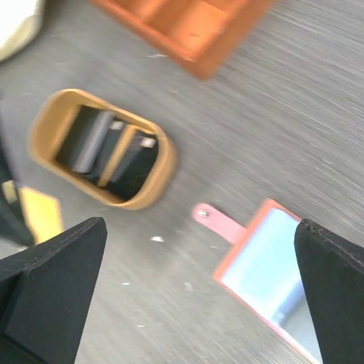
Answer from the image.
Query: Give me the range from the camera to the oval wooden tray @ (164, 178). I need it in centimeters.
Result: Somewhere near 37.8 centimeters.
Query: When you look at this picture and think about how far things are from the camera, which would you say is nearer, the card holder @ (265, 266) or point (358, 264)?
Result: Point (358, 264) is closest.
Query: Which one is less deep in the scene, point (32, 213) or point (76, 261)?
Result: Point (76, 261), by the look of it.
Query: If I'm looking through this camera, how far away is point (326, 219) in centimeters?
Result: About 31.7 centimeters from the camera.
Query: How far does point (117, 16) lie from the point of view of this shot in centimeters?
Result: Around 44.0 centimeters.
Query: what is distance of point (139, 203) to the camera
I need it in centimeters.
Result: Roughly 37.5 centimeters from the viewpoint.
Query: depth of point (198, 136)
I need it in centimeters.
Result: Estimated at 38.9 centimeters.
